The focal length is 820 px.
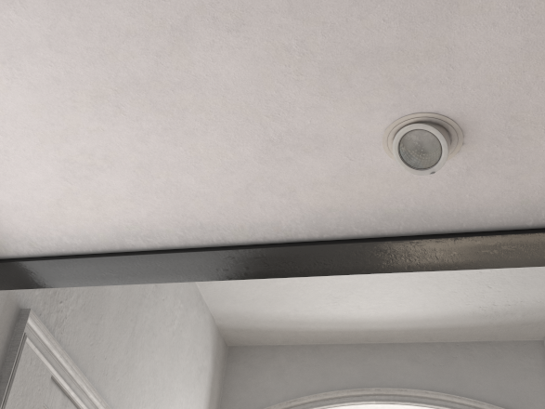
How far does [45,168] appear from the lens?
212cm

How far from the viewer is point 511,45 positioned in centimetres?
170

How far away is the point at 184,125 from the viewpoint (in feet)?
6.40

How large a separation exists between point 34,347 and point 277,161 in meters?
2.15

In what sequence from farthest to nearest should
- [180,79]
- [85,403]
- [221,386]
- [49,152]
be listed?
[221,386] > [85,403] > [49,152] > [180,79]

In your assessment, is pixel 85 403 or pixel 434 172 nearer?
pixel 434 172

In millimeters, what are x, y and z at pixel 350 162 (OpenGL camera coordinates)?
(185, 101, -2003)

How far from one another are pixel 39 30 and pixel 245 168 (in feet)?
1.99

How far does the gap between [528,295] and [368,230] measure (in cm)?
400

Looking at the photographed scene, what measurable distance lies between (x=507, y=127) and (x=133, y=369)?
136 inches

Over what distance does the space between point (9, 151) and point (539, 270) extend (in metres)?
4.35

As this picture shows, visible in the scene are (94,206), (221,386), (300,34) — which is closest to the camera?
(300,34)

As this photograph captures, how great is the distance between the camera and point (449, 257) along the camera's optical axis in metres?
2.24

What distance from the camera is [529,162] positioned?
195 cm

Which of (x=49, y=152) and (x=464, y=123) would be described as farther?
(x=49, y=152)

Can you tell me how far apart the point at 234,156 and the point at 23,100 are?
0.53 metres

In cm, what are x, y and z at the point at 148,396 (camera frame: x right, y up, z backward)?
(-77, -119, -505)

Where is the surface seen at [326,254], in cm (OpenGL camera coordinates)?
(15, -14, -228)

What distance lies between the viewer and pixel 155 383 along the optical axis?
5184 mm

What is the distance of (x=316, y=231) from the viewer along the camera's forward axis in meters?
2.23

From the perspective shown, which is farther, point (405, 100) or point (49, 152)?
point (49, 152)

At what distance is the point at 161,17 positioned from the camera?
67.0 inches

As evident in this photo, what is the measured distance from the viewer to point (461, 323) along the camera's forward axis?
6232mm
